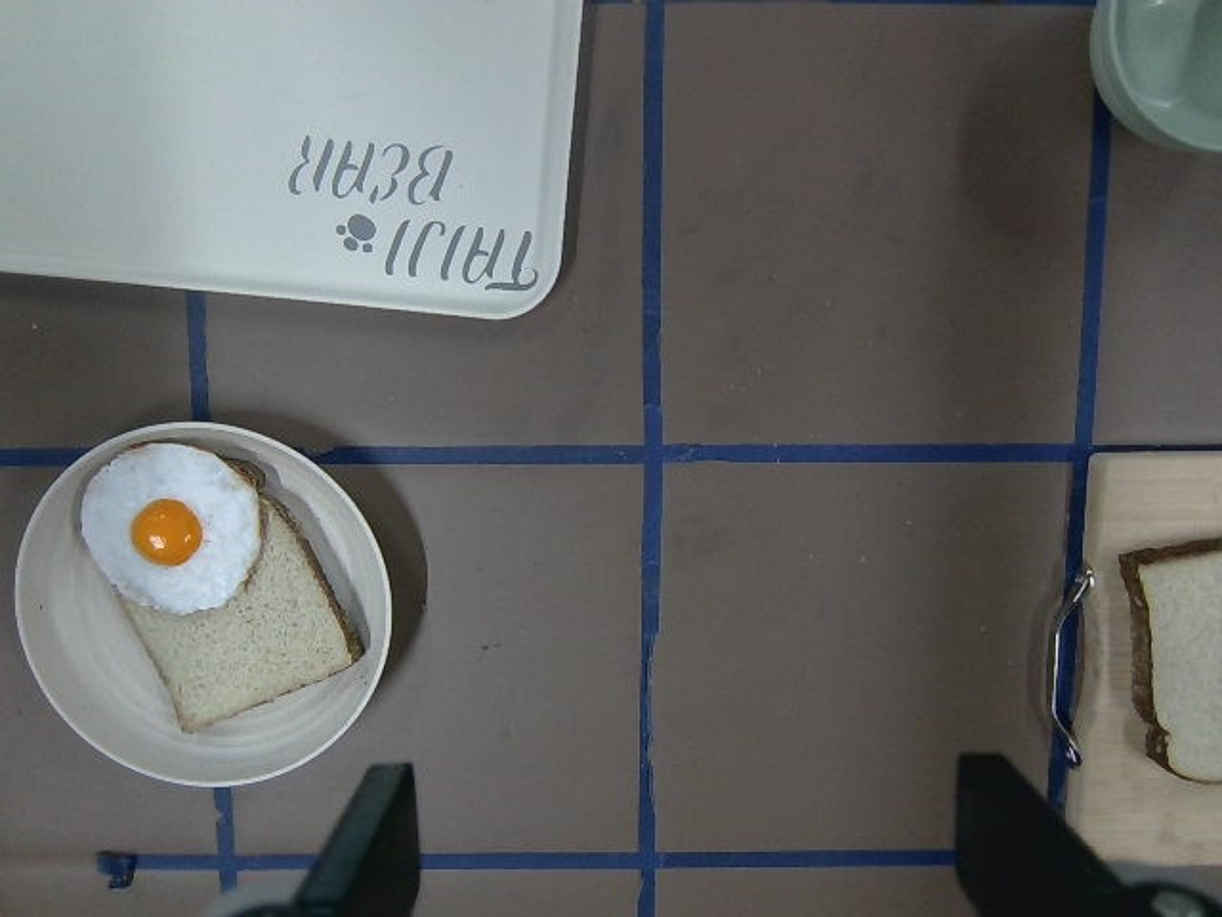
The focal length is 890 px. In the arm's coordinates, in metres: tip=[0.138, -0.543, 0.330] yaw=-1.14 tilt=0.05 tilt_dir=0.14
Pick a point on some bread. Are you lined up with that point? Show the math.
Bread: pixel (1173, 583)
Spot straight below the gripper: (630, 523)
Error right in the picture: about 0.290 m
Error up in the picture: about -0.035 m
Picture right, in the arm's axes = (cos(yaw), sin(yaw)) = (cos(-1.14), sin(-1.14)) = (0.418, -0.909)
Picture up, in the arm's axes = (-sin(yaw), cos(yaw)) = (0.909, 0.418)
Move = error right * picture right + error up * picture up = 0.290 * (0.418, -0.909) + (-0.035) * (0.909, 0.418) = (0.089, -0.278) m
Target = tip + move = (0.138, -0.543) + (0.089, -0.278) = (0.227, -0.821) m
Distance to move = sqrt(0.089^2 + (-0.278)^2) = 0.292 m
Lined up (within 0.02 m)? 0.292 >= 0.02, so no
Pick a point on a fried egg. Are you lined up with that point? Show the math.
Fried egg: pixel (172, 533)
Spot straight below the gripper: (630, 523)
Error right in the picture: about -0.236 m
Error up in the picture: about 0.005 m
Picture right, in the arm's axes = (cos(yaw), sin(yaw)) = (cos(-1.14), sin(-1.14)) = (0.418, -0.909)
Picture up, in the arm's axes = (-sin(yaw), cos(yaw)) = (0.909, 0.418)
Move = error right * picture right + error up * picture up = -0.236 * (0.418, -0.909) + 0.005 * (0.909, 0.418) = (-0.094, 0.217) m
Target = tip + move = (0.138, -0.543) + (-0.094, 0.217) = (0.044, -0.326) m
Distance to move = sqrt((-0.094)^2 + 0.217^2) = 0.236 m
Lined up (within 0.02 m)? 0.236 >= 0.02, so no
